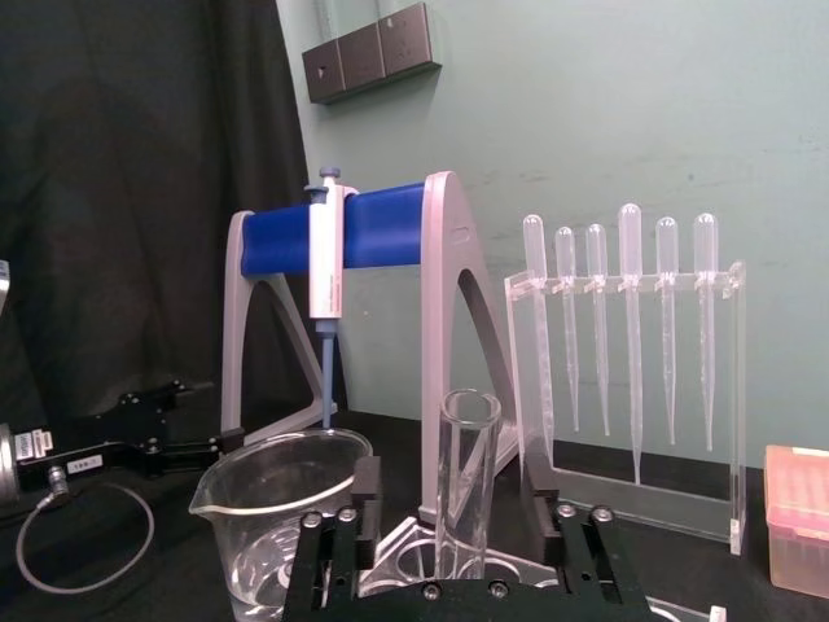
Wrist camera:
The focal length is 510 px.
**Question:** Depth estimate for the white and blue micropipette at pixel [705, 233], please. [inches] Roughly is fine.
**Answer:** 12 in.

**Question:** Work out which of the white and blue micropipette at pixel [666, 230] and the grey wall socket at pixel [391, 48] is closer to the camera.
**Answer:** The white and blue micropipette.

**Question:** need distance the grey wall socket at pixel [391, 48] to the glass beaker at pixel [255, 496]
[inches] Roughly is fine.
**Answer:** 29 in.

